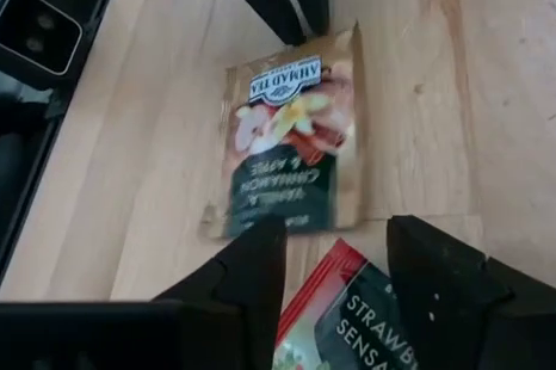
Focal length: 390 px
State the up/down offset of the packet seen at [292, 150] from the gripper's pointing line in the gripper's frame. [centimetres] Round it. Digits only. Positive means down.
Answer: -1
How much does the wrist need to advance for the fingertips to be even with the packet seen at [292, 150]? [centimetres] Round it. Digits only.
Answer: 3
Is the packet seen at [292, 150] further left than the gripper is?
Answer: yep
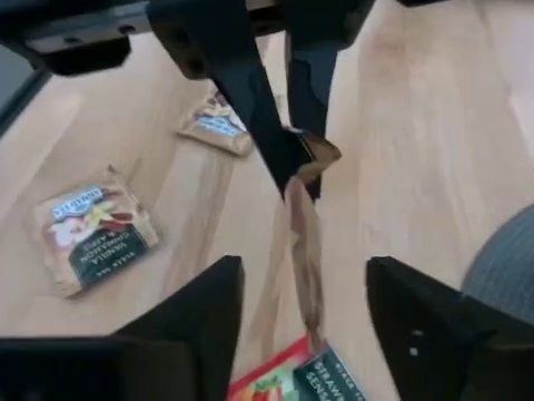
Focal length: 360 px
How much does the wrist need to advance for the fingertips to be even with the beige tea packet seen at [96, 235]? [centimetres] Round it. Digits only.
Answer: 11
Is the beige tea packet seen at [96, 235] further left than the gripper is?
Answer: yep
